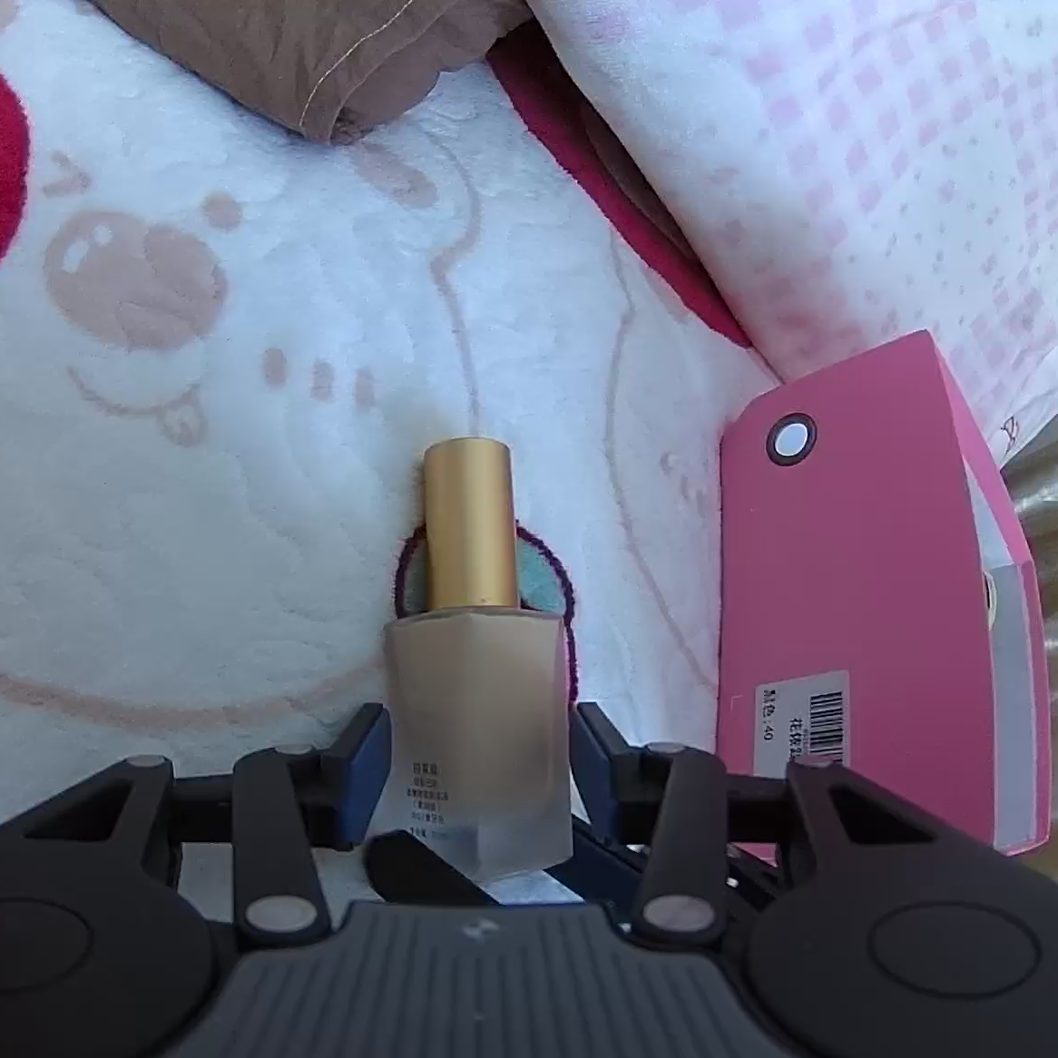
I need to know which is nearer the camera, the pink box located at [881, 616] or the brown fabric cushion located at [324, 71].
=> brown fabric cushion
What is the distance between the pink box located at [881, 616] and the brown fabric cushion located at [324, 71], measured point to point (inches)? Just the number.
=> 9.6
